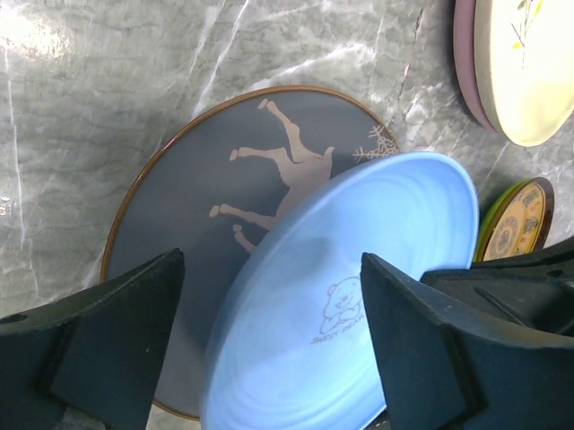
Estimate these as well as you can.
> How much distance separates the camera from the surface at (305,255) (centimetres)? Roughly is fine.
17 cm
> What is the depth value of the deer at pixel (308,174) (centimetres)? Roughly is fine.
22 cm
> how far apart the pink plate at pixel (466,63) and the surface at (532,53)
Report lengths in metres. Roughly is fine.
0.06 m
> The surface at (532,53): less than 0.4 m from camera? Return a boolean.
true
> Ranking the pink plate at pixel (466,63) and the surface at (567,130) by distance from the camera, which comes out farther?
the surface at (567,130)
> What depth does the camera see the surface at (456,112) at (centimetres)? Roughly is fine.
30 cm
